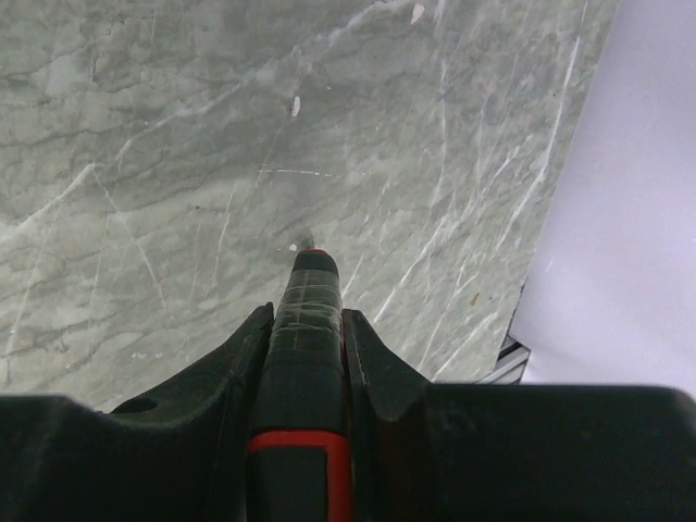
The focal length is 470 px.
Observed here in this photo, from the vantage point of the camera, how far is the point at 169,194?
0.582 feet

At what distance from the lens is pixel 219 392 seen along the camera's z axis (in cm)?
8.0

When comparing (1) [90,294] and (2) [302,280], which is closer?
(2) [302,280]

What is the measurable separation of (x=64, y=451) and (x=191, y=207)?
16.0 cm

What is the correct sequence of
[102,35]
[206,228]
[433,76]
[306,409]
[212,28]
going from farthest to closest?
1. [433,76]
2. [206,228]
3. [212,28]
4. [102,35]
5. [306,409]

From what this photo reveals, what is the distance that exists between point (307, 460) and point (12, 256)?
133 mm

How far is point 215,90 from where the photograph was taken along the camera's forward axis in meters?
0.171

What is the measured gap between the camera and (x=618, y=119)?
396 mm

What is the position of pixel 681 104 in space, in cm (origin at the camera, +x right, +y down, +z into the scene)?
(25.0, -11.7, 36.1)

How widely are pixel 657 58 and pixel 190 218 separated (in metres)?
0.374

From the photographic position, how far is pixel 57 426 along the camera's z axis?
3.5 centimetres

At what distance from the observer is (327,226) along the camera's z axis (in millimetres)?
241

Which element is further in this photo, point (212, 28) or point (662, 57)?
point (662, 57)

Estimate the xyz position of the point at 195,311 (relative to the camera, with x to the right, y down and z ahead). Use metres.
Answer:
(-0.069, 0.023, 0.210)

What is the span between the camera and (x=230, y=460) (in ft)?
0.259

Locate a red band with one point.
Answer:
[300,439]

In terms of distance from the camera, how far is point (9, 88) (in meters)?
0.131

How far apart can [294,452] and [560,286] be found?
455 mm
